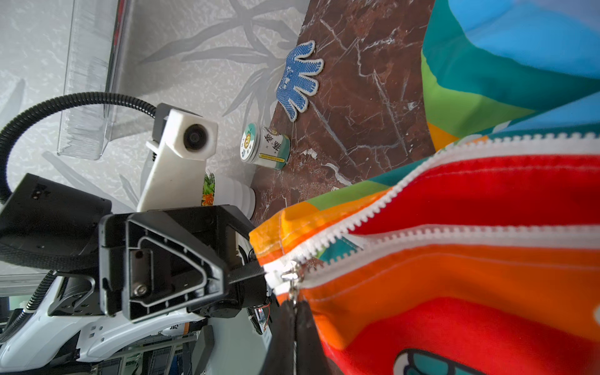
[request] Does pixel (313, 73) appear closer to the camera than pixel (537, 21) in this picture?
[reply] No
[request] What is the direct line distance between pixel (81, 257) and pixel (270, 86) in millimeters? No need to be exact.
[reply] 545 millimetres
[request] How far away does pixel (85, 218) sit from the point where this was shot in millimeters? No need to be exact.
[reply] 177 millimetres
